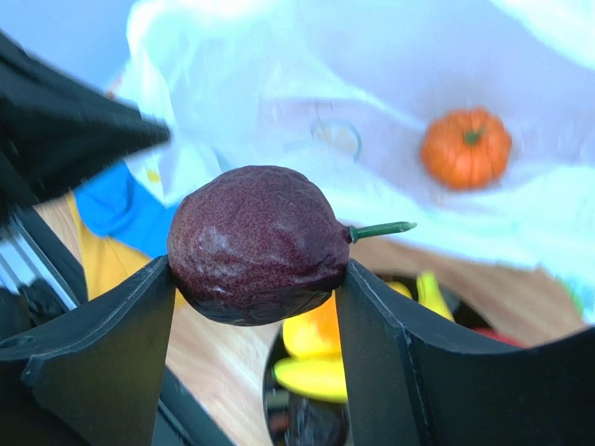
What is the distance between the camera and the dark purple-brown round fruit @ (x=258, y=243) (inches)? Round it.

About 5 in from the camera.

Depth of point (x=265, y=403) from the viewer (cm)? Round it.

I'd say 38 cm.

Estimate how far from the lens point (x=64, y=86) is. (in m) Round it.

The depth is 0.18 m.

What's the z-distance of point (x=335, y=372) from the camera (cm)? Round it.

Maybe 33 cm.

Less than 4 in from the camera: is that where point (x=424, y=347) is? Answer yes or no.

Yes

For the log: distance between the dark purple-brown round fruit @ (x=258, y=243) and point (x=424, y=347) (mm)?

Estimated: 58 mm.

